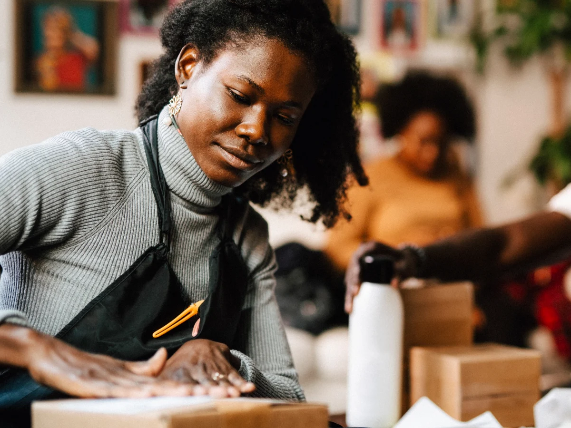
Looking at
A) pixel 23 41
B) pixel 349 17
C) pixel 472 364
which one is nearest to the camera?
pixel 472 364

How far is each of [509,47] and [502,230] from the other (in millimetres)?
2160

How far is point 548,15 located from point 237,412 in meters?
3.21

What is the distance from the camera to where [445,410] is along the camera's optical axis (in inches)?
43.3

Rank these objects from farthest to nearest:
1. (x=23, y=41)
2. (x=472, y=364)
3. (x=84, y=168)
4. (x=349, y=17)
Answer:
1. (x=349, y=17)
2. (x=23, y=41)
3. (x=472, y=364)
4. (x=84, y=168)

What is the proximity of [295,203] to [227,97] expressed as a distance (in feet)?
1.27

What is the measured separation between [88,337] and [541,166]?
10.1 ft

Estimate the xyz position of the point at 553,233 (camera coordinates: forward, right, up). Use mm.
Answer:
(1577, 631, -45)

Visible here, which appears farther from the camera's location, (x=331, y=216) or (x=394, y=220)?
(x=394, y=220)

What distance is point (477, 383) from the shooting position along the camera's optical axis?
42.4 inches

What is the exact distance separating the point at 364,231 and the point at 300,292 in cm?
42

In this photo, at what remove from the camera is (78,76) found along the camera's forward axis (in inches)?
113

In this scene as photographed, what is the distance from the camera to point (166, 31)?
108 centimetres

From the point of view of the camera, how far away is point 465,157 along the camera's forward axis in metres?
3.43

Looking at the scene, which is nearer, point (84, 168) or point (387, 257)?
point (84, 168)

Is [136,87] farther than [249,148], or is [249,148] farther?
[136,87]

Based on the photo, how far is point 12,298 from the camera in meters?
0.90

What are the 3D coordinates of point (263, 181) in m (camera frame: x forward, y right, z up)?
(1.17, -0.04, 0.06)

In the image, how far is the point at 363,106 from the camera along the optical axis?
10.6 feet

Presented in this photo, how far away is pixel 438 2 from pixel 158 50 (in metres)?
1.49

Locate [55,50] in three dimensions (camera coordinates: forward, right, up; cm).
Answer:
(285, -98, 70)

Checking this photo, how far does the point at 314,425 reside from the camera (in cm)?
66

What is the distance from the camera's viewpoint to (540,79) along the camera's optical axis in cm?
363
